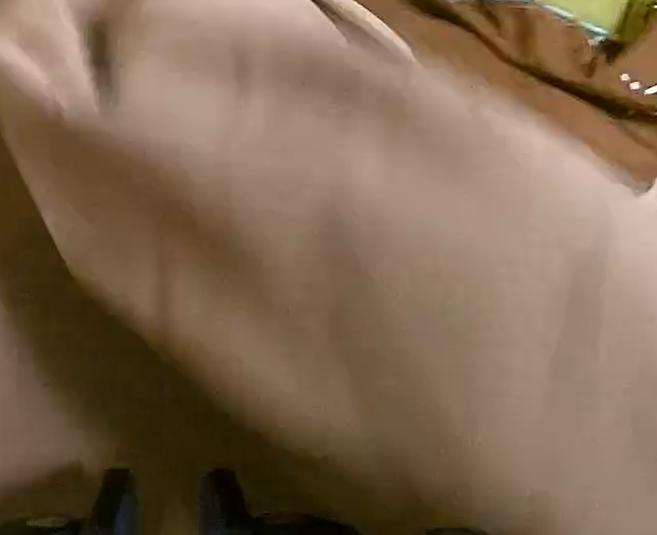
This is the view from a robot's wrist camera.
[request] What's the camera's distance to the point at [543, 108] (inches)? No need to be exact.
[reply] 16 in or so.
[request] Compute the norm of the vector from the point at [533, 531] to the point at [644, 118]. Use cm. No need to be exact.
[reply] Best guess: 40 cm.
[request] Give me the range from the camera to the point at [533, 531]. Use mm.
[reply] Approximately 101 mm.
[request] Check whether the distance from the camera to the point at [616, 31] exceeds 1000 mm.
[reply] no
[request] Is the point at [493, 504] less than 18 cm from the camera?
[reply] yes
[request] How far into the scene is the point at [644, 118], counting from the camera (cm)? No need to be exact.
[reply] Looks like 44 cm.
